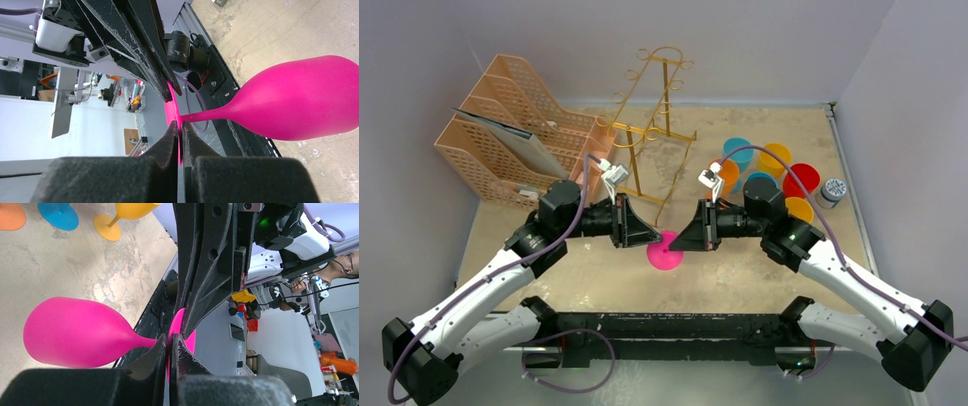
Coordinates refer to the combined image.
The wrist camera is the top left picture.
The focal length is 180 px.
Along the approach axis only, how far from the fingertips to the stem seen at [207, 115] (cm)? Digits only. 1.2
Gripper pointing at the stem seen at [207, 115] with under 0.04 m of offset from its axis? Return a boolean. True
